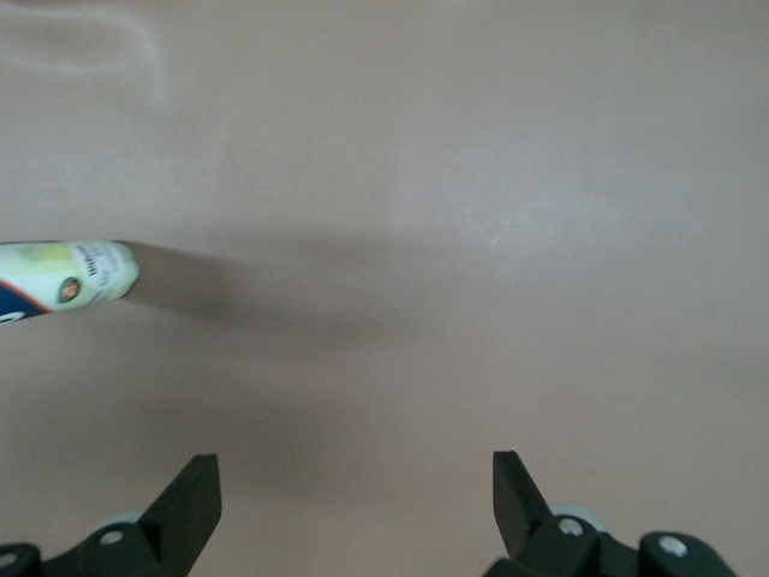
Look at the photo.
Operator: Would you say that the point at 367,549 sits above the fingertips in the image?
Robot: No.
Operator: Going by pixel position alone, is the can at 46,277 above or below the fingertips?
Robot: Above.
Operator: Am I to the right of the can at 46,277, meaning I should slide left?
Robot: Yes.
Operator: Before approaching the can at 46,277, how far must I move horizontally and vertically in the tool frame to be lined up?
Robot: 30.5 centimetres left, then 4.1 centimetres up.
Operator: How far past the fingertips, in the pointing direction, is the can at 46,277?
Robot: 27.5 centimetres.
